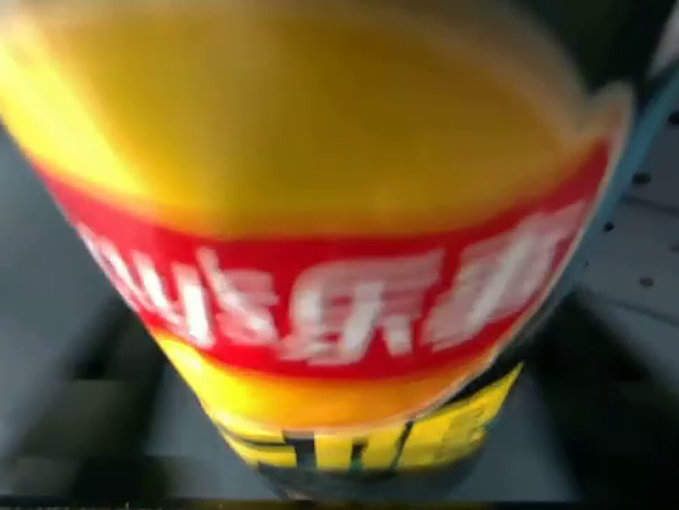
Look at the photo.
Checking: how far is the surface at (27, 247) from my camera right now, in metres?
0.27 metres
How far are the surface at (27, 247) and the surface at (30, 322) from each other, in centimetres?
6 centimetres
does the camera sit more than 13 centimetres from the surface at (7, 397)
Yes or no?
yes
